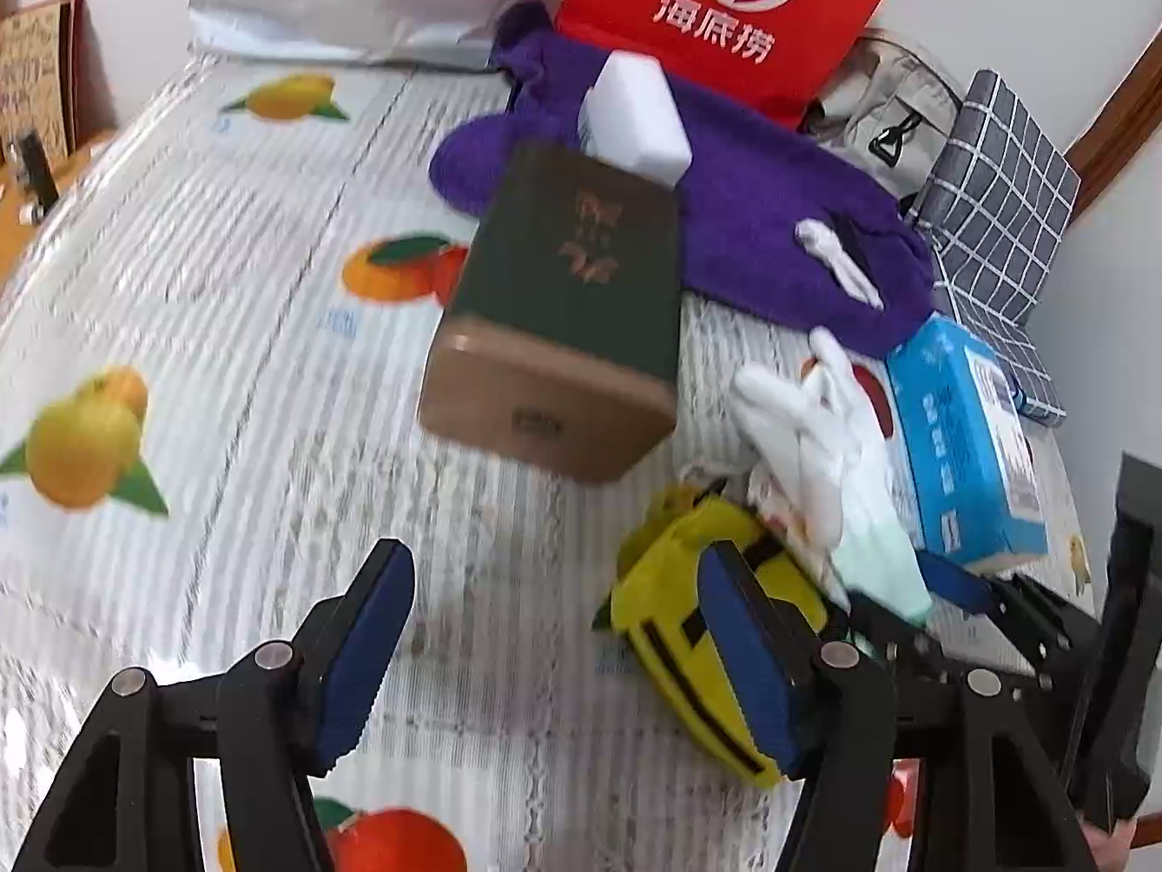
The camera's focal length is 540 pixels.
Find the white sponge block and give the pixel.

[635, 114]

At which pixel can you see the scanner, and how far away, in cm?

I don't see the scanner anywhere in the frame.

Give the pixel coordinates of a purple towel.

[739, 192]

